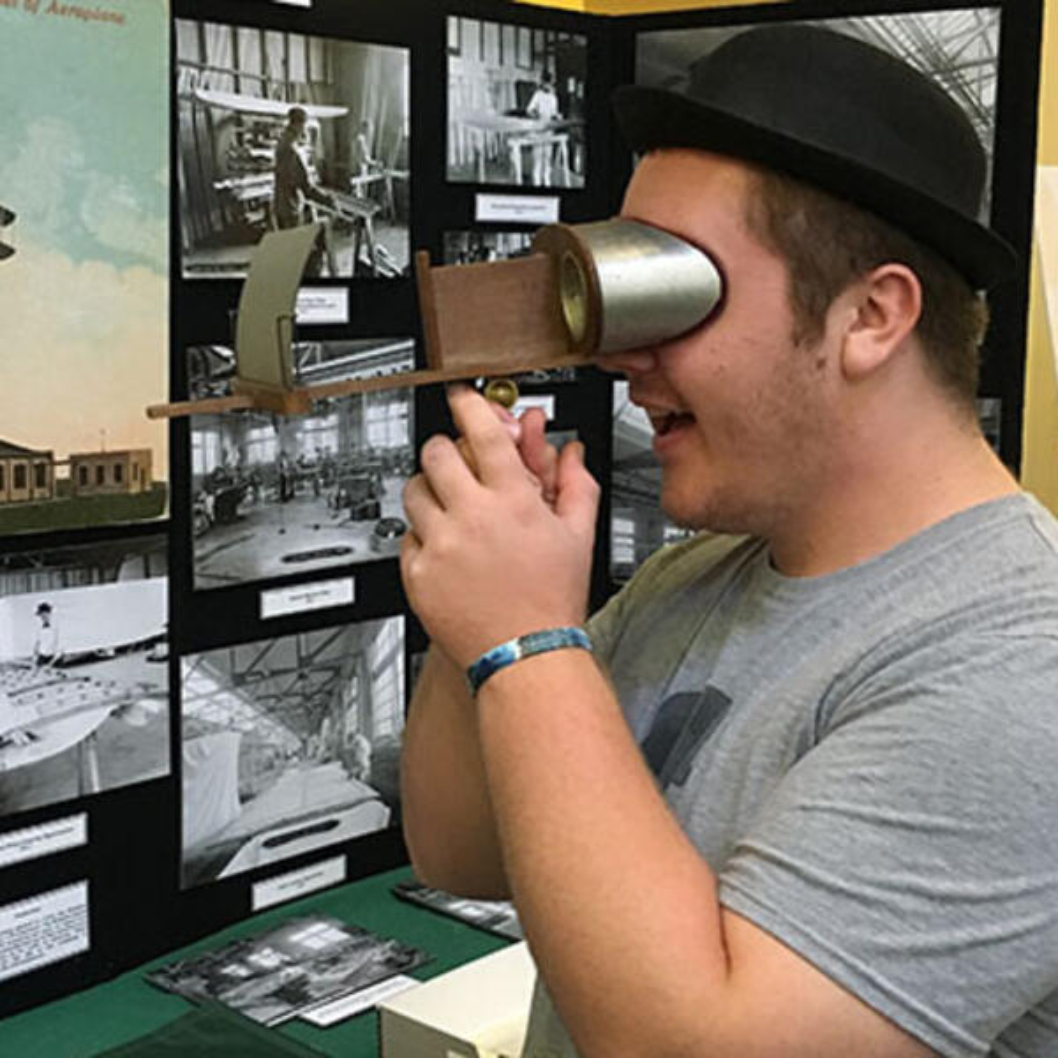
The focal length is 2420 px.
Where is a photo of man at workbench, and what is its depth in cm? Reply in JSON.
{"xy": [291, 149], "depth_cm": 209.8}
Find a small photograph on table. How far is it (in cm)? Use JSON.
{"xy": [290, 968], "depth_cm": 210.5}
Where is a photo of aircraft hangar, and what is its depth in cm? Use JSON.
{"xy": [291, 745], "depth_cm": 219.6}
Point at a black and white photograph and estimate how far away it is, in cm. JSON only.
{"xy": [898, 32], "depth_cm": 216.4}
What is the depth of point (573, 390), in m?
2.339
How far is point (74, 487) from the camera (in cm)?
198.0
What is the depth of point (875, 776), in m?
1.381
